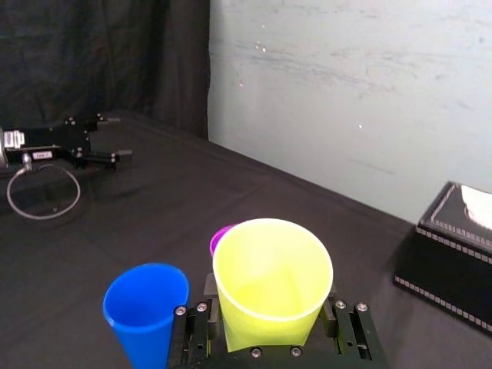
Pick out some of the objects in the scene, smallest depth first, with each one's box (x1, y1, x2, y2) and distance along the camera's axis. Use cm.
- blue cup: [103, 264, 189, 369]; 26.6 cm
- black box: [394, 182, 492, 334]; 30.5 cm

